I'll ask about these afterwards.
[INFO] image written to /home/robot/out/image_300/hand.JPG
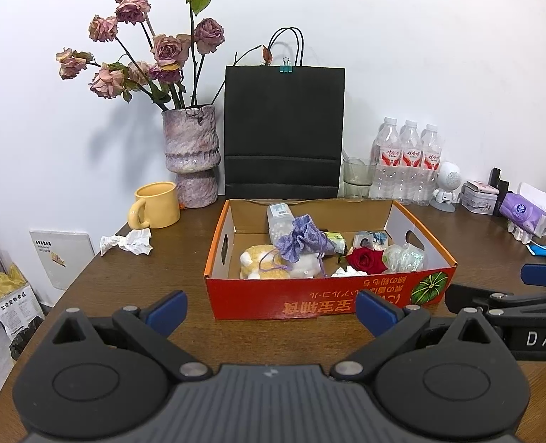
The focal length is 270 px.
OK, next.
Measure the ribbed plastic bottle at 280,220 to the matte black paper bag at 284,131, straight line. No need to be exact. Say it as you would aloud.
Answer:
two hundred twenty millimetres
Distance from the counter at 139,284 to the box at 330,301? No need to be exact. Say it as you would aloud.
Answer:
two hundred eighty-seven millimetres
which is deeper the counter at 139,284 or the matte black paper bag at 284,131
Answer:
the matte black paper bag
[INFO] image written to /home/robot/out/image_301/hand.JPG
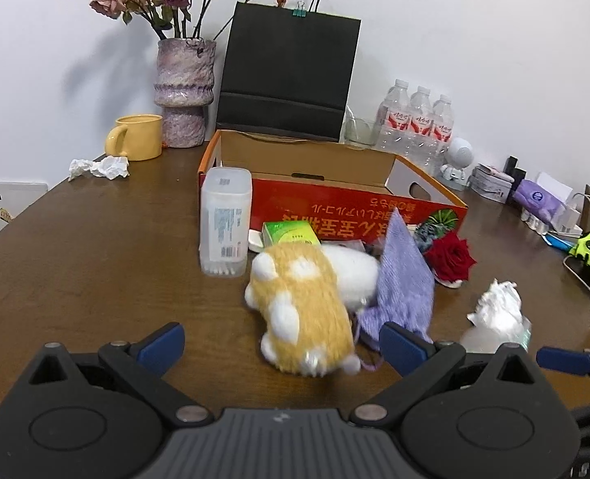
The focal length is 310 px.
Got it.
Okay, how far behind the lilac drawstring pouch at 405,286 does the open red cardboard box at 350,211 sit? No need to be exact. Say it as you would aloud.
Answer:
eighty-six millimetres
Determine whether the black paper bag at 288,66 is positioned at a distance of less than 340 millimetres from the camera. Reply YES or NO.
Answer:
NO
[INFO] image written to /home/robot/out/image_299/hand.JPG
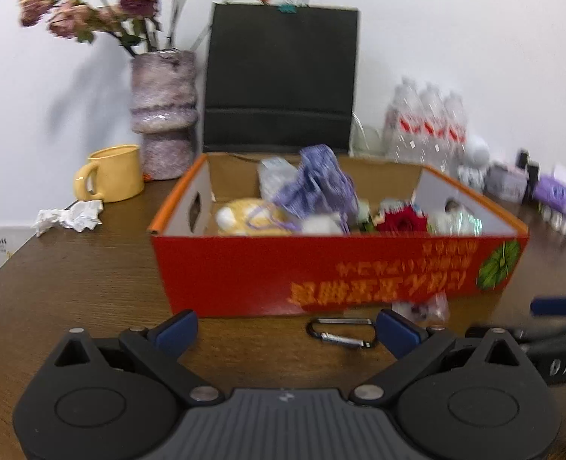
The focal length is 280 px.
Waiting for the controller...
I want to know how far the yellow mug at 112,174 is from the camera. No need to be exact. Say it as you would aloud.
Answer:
three hundred seventy-one millimetres
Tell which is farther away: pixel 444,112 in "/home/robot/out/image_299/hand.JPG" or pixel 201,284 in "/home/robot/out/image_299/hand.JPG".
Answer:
pixel 444,112 in "/home/robot/out/image_299/hand.JPG"
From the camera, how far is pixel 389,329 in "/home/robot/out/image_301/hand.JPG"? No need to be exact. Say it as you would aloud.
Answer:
one hundred twenty-seven millimetres
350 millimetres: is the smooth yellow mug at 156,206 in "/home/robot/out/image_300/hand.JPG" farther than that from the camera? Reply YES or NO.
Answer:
YES
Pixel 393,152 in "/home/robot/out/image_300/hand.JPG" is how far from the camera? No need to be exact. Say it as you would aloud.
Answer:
five hundred ninety-two millimetres
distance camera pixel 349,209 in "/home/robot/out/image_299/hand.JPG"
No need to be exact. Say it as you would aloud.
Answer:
two hundred fifty-seven millimetres
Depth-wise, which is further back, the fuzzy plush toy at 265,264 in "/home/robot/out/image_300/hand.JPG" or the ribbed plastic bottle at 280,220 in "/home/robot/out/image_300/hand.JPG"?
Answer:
the ribbed plastic bottle
